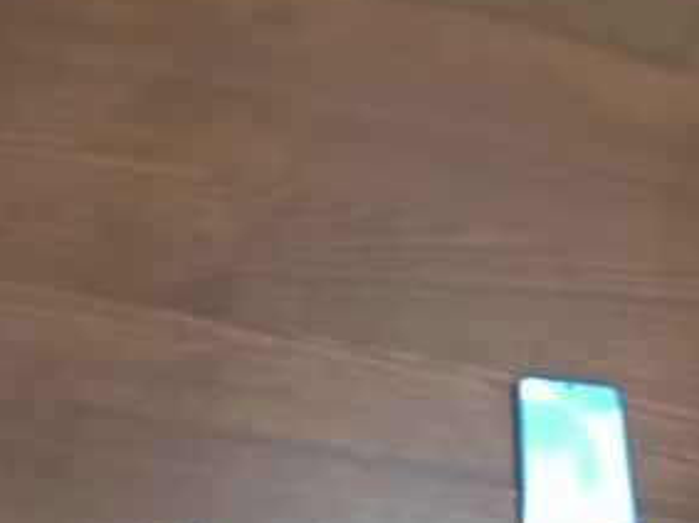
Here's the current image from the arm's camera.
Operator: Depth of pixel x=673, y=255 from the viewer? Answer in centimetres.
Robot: 62.3
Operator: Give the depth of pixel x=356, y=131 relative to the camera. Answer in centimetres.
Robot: 64.1
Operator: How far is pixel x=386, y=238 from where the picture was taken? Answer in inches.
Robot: 23.1
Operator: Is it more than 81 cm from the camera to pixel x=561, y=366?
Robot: No
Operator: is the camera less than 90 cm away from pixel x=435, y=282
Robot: Yes
